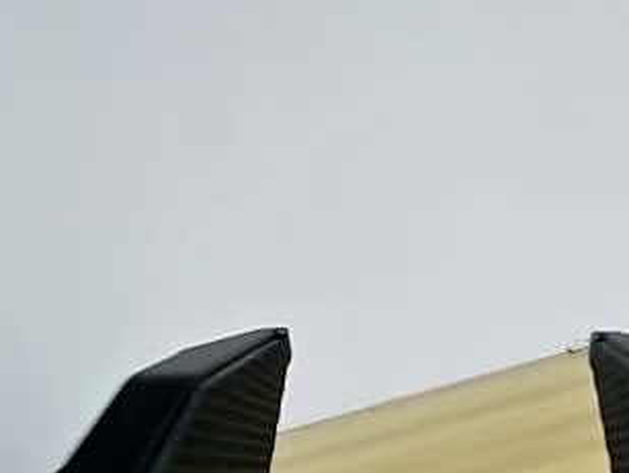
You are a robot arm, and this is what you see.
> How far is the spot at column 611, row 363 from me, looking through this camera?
~8.3 centimeters.
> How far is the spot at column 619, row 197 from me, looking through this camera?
~68.1 centimeters.
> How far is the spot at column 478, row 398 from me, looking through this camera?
~66.3 centimeters.
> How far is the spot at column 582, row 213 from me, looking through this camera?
~69.4 centimeters.
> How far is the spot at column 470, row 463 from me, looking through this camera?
~51.2 centimeters.
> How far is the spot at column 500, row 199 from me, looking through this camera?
~71.8 centimeters.
